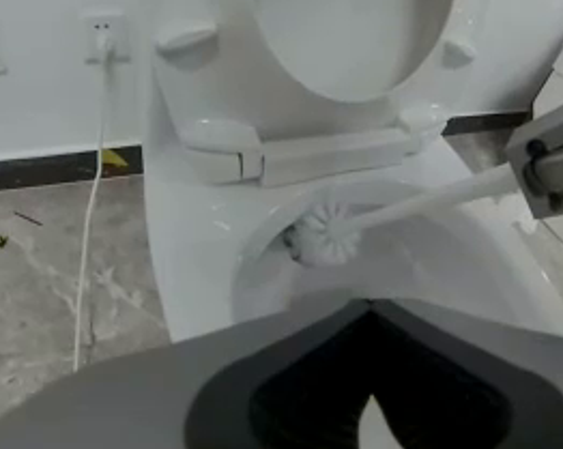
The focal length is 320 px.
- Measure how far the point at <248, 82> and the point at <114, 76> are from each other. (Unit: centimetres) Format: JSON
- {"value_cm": 46.4}
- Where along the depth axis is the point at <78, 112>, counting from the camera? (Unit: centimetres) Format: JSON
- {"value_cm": 62.0}
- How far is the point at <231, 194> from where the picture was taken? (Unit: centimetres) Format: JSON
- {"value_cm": 31.3}
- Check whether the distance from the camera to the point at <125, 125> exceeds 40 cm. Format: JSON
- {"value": true}
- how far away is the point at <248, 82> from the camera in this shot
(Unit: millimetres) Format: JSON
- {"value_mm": 256}
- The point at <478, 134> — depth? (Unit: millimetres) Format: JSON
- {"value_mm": 1048}
